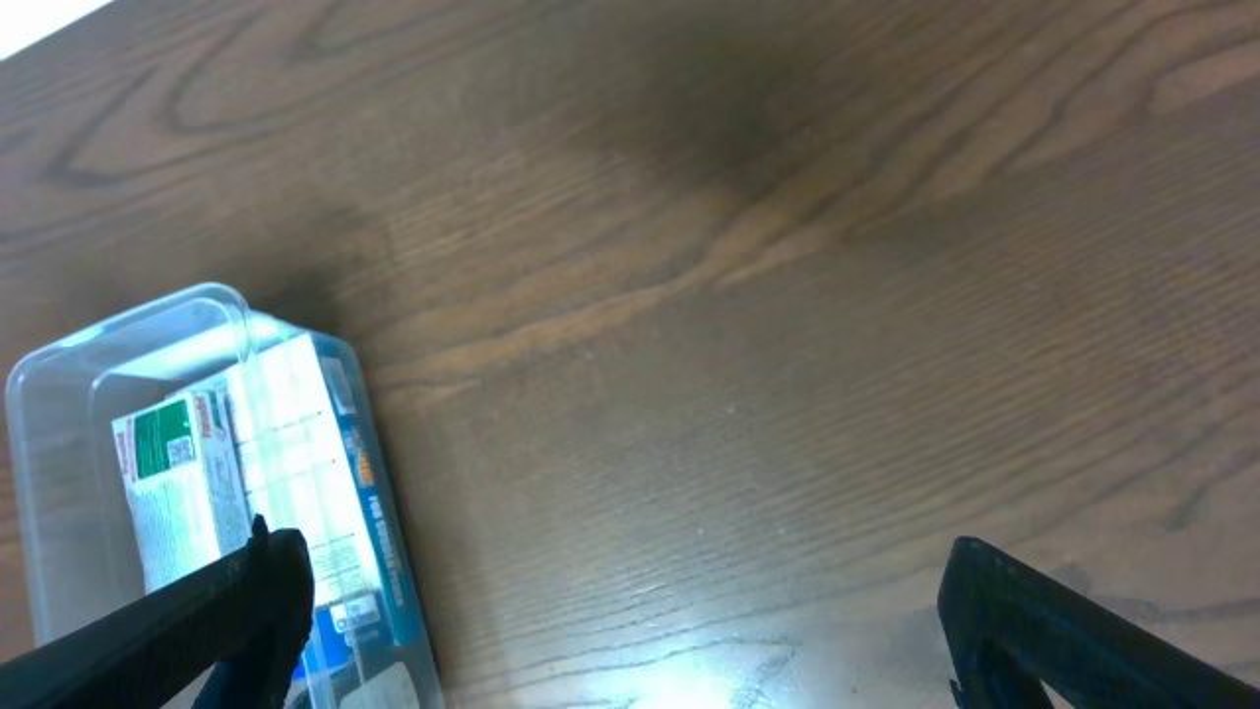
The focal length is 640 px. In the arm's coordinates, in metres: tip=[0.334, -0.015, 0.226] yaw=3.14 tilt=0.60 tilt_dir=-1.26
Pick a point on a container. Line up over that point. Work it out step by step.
Container: pixel (193, 333)
Where the gripper would land: (720, 484)
Gap right in the picture ≈ -0.251 m
Gap up in the picture ≈ 0.072 m
Picture right, in the arm's axes = (cos(yaw), sin(yaw)) = (cos(3.14), sin(3.14)) = (-1.000, 0.002)
Picture up, in the arm's axes = (-sin(yaw), cos(yaw)) = (-0.002, -1.000)
Move = gap right · picture right + gap up · picture up = -0.251 · (-1.000, 0.002) + 0.072 · (-0.002, -1.000) = (0.251, -0.073) m
New position = tip + move = (0.334, -0.015) + (0.251, -0.073) = (0.585, -0.088) m
Distance to move = √(0.251² + (-0.073)²) = 0.261 m
Lined up to begin with (within 0.02 m)? 0.261 ≥ 0.02, so no
